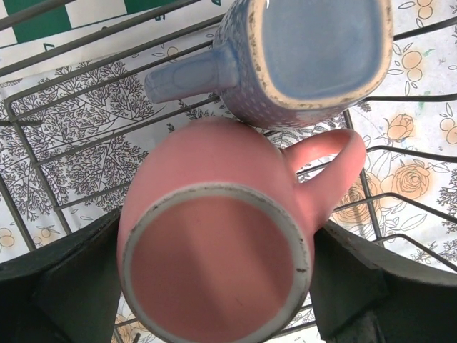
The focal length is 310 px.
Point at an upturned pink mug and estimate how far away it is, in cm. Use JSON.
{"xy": [217, 236], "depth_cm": 9.3}
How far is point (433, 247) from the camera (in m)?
0.225
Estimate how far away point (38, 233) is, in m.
0.222
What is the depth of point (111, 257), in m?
0.114
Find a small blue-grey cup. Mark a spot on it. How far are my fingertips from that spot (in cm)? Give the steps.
Where the fingertips would meet: at (216, 213), depth ~ 14.9 cm
Small blue-grey cup: at (303, 64), depth ~ 9.2 cm
Forward = object depth - fingertip depth = 9.2 - 14.9 = -5.7 cm
Right of the fingertips ~ 2.7 cm
Down from the fingertips ~ -5.2 cm
Distance = sqrt(forward**2 + right**2 + down**2) = sqrt((-5.7)**2 + 2.7**2 + (-5.2)**2) = 8.2 cm
